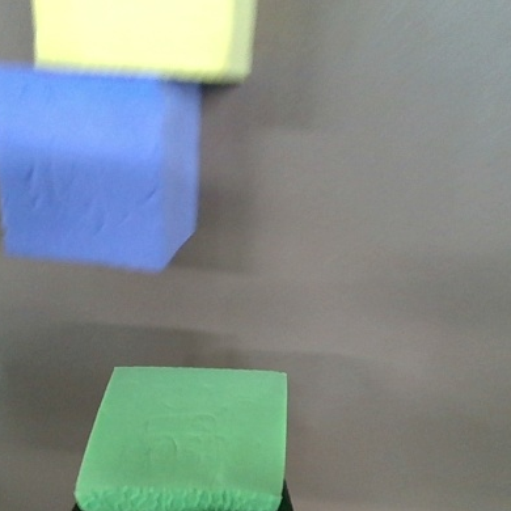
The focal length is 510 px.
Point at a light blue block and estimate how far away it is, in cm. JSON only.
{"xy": [96, 151], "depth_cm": 15.9}
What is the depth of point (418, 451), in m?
0.245
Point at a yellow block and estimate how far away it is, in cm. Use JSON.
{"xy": [189, 39], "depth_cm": 14.3}
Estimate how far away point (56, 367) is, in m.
0.262
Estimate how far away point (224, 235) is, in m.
0.221
